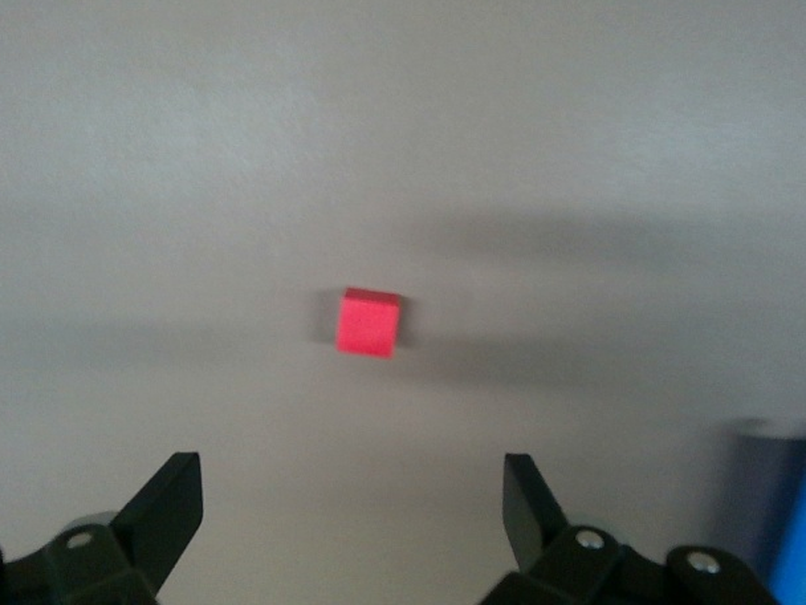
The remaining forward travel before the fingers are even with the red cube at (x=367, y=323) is 0.15 m.
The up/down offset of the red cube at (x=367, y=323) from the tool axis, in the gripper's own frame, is 0.03 m up.
